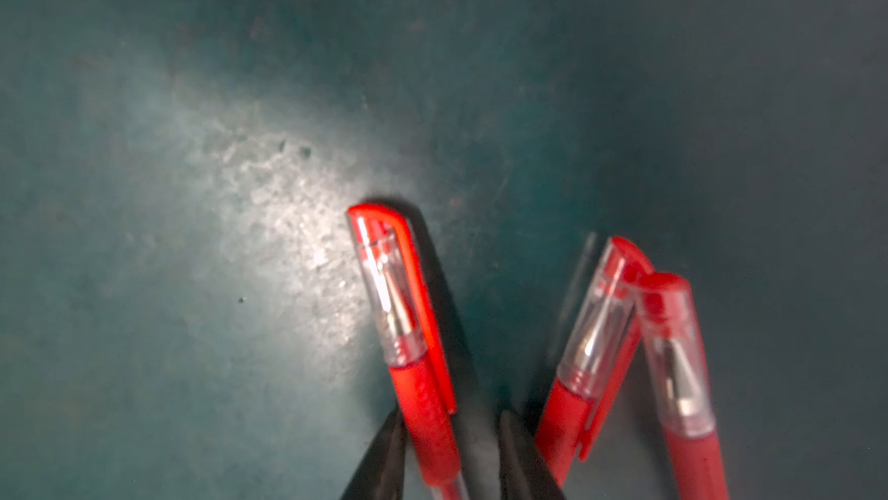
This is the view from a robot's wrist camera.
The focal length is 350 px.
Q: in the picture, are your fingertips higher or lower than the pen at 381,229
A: lower
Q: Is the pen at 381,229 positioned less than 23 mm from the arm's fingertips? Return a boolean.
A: false
